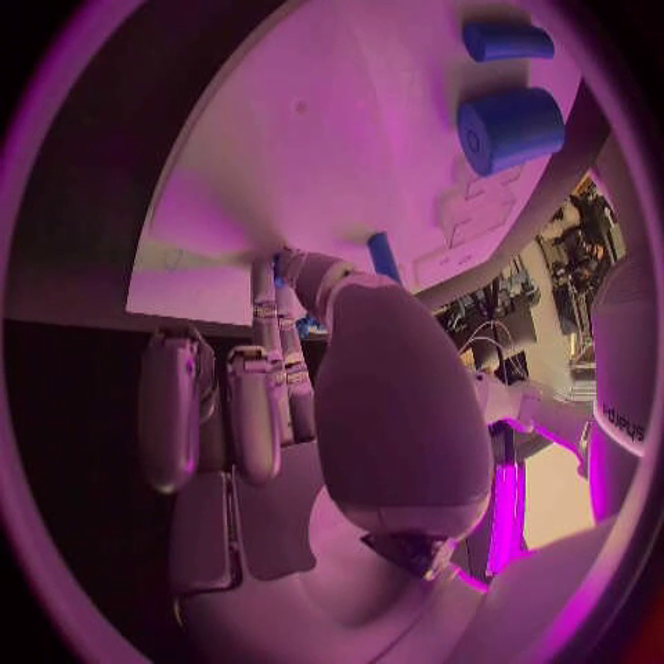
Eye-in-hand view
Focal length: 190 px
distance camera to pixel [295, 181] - 3.4 in
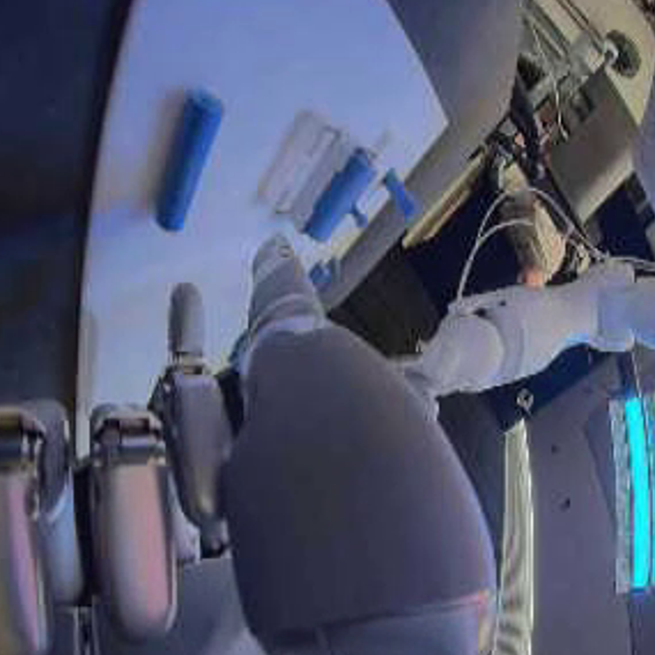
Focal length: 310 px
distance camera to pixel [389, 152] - 11.4 in
